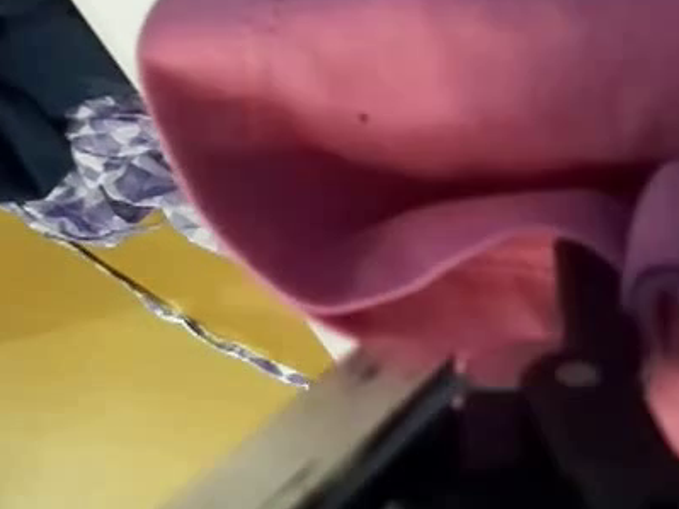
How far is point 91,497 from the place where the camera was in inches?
40.98

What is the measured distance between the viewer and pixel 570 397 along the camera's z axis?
117mm

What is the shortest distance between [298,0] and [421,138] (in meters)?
0.03

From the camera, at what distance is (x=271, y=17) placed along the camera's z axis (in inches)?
6.84

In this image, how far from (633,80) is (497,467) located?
60mm

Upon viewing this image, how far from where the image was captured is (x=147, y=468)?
3.066 ft

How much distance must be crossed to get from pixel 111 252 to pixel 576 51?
0.54 m

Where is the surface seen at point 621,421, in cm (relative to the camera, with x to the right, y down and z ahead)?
(2.6, 1.5, 11.2)

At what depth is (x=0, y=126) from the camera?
542 mm

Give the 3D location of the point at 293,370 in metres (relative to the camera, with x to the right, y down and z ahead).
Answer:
(-0.024, 0.063, 0.709)

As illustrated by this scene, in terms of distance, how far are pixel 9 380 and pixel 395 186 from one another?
0.75 m

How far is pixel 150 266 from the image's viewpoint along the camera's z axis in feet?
2.21

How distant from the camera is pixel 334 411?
0.396 feet

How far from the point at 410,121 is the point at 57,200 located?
44.8 cm

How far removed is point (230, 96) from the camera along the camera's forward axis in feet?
0.59

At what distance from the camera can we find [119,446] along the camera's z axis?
921 mm

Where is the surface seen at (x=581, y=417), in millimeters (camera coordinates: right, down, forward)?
(22, 15, 114)
